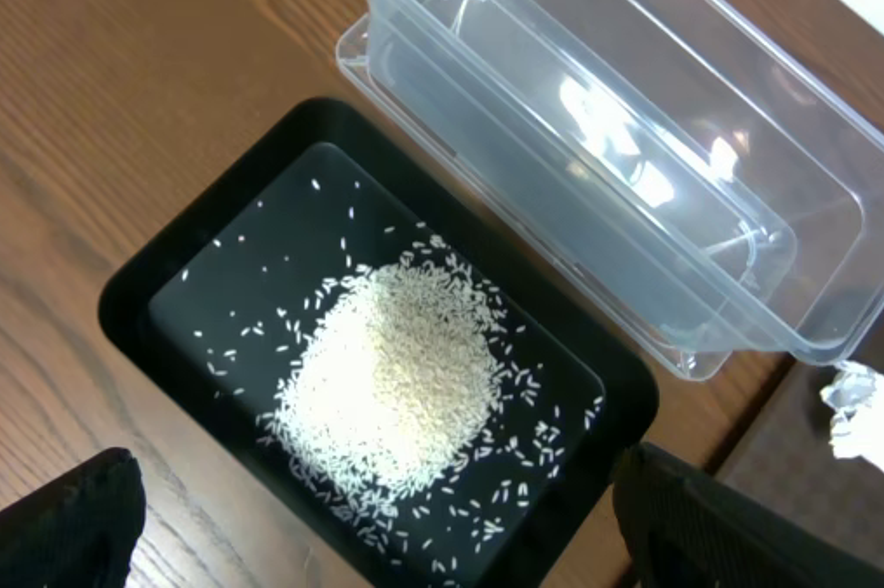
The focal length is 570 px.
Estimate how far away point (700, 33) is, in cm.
32.7
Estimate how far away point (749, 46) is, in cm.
31.3
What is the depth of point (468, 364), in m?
0.34
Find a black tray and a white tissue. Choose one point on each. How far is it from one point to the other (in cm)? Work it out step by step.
Black tray: at (164, 307), depth ≈ 33.1 cm
White tissue: at (879, 421), depth ≈ 34.0 cm
Offset across the image ≈ 43.6 cm
Depth offset = 34.0 - 33.1 = 0.9 cm
Distance = √(offset across the image² + depth offset²) = √(43.6² + 0.9²) = 43.6 cm
